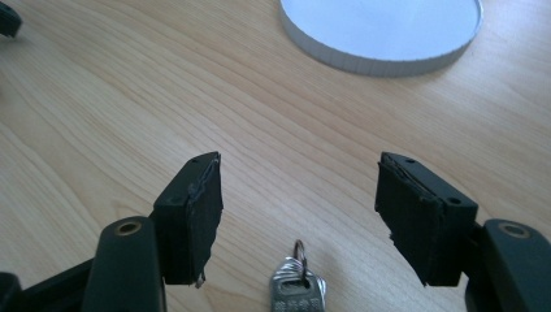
pixel (173, 152) / pixel (426, 83) distance (centimeters) = 18.7
the key seen at (296, 290) camera depth (centimeters) = 12.8
depth to pixel (70, 72) (centimeters) = 22.2
pixel (99, 109) distance to camera (centimeters) = 20.1
d(pixel (369, 27), the key seen at (296, 290)) (centimeters) = 19.7
more distant: pixel (173, 152) or pixel (369, 27) = pixel (369, 27)
front-most of pixel (329, 289), pixel (541, 133) = pixel (329, 289)
Euclidean distance pixel (541, 133) to pixel (70, 72) (centimeters) = 34.3
